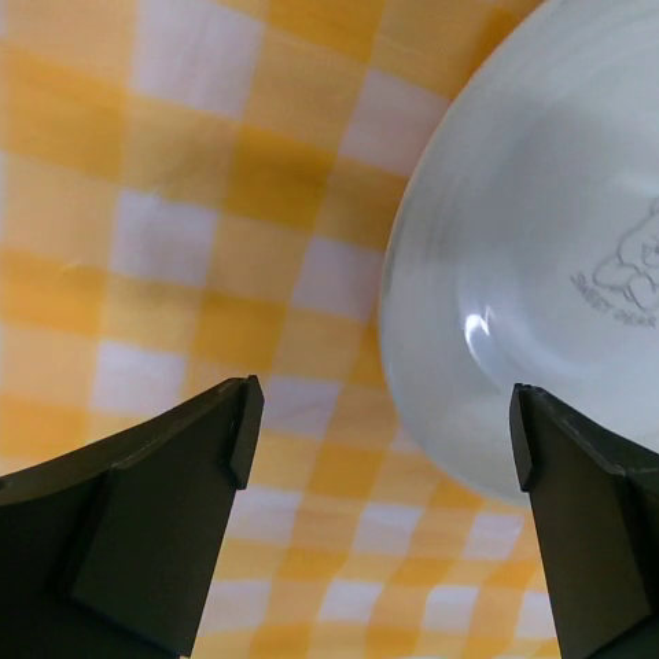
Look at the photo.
With the gripper at the image centre, which of its sides is more likely to bump the plate seen at <618, 232>, left or right?
Answer: right
Scanning the photo from its right edge to its left, does the centre come after or before the fabric seen at <188, 168>?
Answer: before
